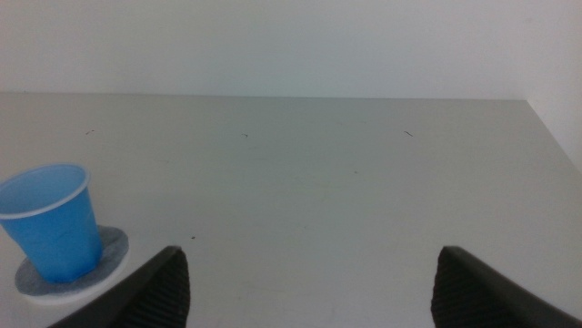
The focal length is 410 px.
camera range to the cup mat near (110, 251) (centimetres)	35.0
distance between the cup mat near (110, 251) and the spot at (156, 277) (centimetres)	28.8
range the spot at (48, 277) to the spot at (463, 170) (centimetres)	40.4
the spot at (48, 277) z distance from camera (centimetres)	31.7
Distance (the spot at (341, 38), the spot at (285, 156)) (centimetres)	21.5
